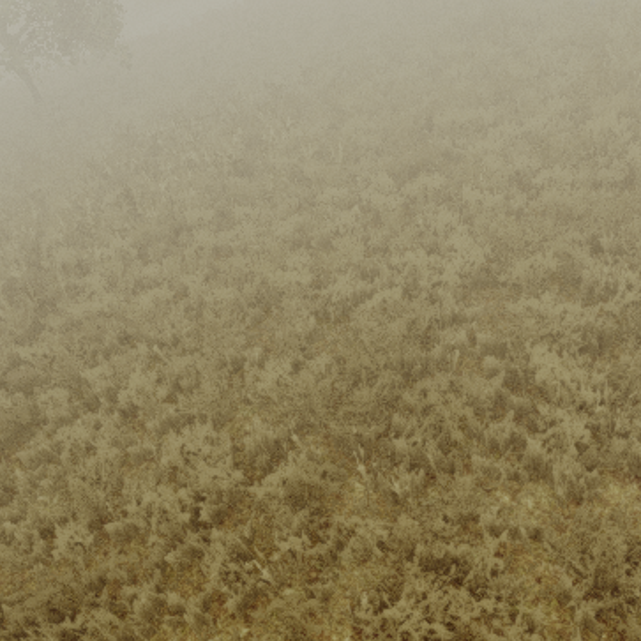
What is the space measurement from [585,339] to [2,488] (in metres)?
6.38

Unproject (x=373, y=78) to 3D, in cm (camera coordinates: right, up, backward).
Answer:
(107, 559, -1439)

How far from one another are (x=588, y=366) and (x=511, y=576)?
8.83 feet

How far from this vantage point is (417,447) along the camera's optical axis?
205 inches

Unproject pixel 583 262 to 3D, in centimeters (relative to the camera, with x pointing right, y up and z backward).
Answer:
(278, 58, -688)

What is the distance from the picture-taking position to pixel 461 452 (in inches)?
214

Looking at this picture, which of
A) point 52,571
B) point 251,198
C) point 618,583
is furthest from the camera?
point 251,198

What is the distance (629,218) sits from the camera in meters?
7.21

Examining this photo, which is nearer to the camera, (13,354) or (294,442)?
(294,442)

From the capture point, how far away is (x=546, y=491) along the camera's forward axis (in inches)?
196

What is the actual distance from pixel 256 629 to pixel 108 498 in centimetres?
201

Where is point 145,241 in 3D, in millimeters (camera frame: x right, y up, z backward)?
(-3139, 1384, -9816)

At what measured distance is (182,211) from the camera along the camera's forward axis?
1086cm

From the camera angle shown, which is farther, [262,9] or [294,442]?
[262,9]

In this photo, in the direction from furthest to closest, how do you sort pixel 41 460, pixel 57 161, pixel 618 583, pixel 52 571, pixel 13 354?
pixel 57 161, pixel 13 354, pixel 41 460, pixel 52 571, pixel 618 583

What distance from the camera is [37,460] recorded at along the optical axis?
6.14 m

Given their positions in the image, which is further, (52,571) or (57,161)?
(57,161)

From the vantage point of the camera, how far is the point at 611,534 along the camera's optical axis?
156 inches

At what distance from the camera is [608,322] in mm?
6230

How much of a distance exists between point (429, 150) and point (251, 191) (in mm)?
3089

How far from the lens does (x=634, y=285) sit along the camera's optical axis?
22.1ft

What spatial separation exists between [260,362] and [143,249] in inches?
165
